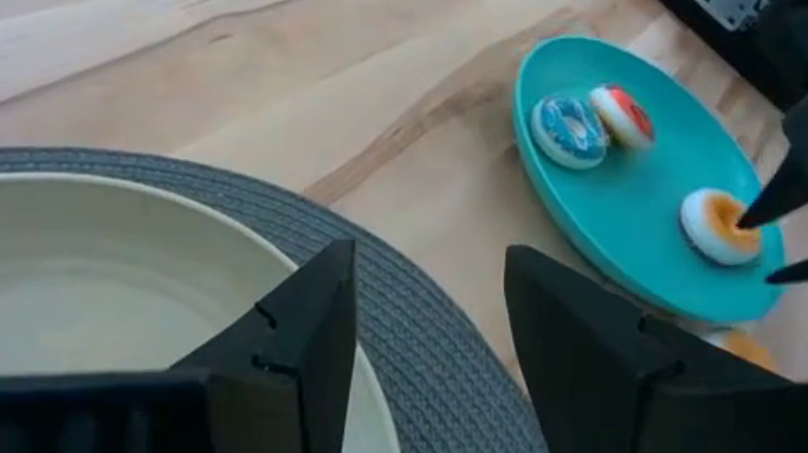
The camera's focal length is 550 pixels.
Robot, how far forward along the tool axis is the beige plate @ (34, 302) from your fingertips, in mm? 49mm or so.
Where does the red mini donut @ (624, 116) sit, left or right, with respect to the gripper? Looks like right.
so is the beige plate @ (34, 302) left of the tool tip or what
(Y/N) Y
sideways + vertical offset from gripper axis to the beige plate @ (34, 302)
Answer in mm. Go 122mm left and 42mm down.
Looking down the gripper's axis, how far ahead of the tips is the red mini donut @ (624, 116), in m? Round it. About 0.23m along the axis.
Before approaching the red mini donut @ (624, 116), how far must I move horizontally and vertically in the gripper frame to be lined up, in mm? It's 135mm right and 27mm down.
